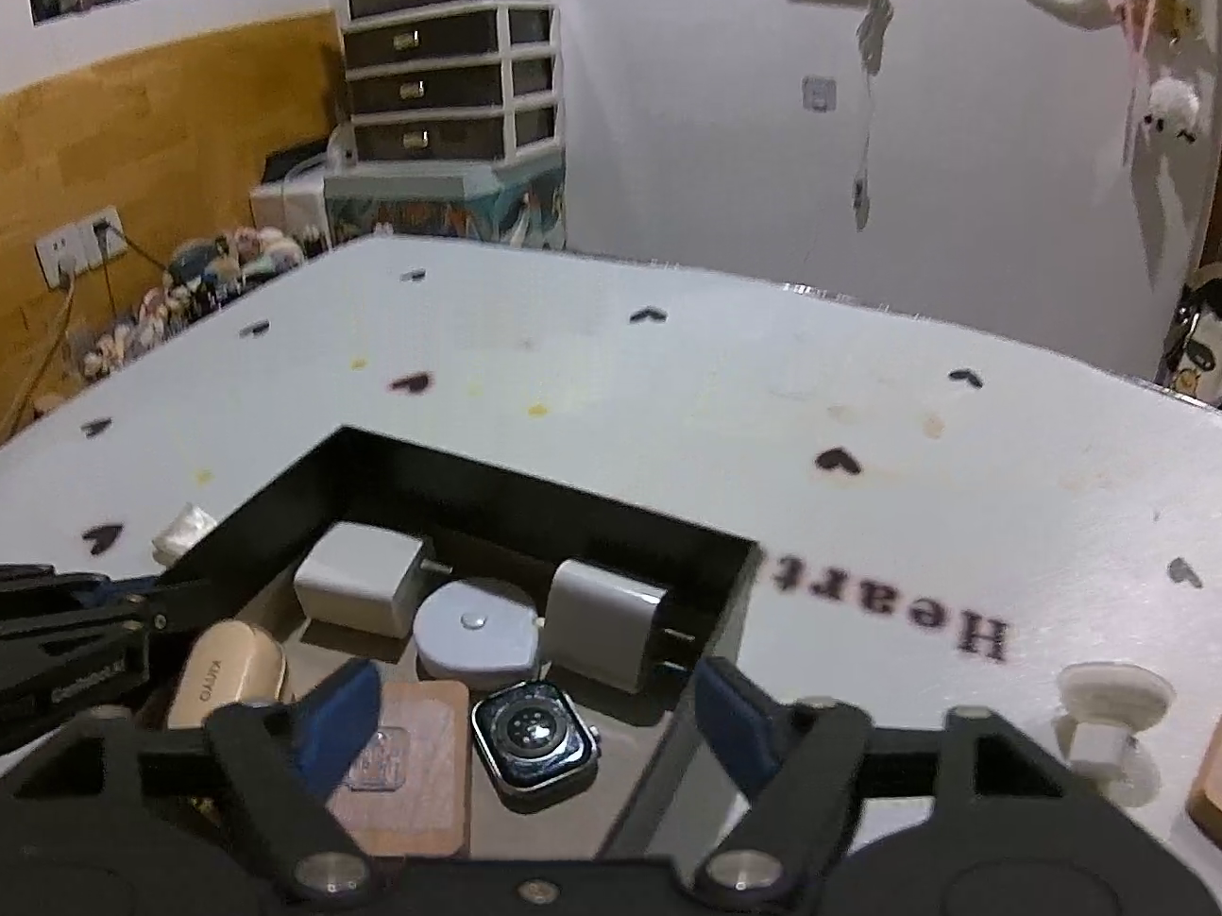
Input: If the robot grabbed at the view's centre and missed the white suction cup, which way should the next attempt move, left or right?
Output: right
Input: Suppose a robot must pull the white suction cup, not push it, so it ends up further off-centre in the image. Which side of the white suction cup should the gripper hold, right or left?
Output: right
